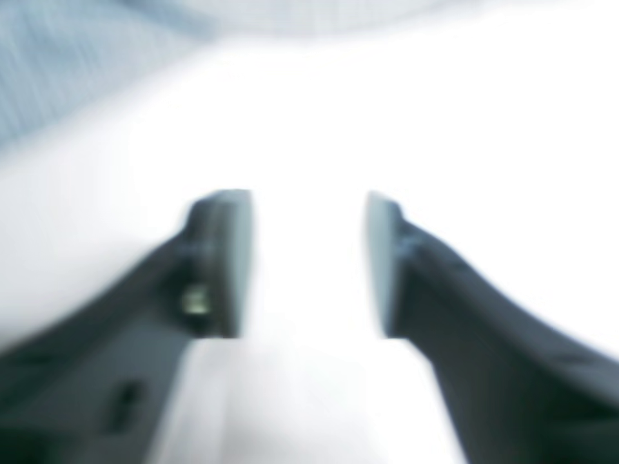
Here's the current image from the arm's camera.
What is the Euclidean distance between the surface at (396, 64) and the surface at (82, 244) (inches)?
approximately 8.0 in
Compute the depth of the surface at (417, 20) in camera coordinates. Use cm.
approximately 22.8 cm
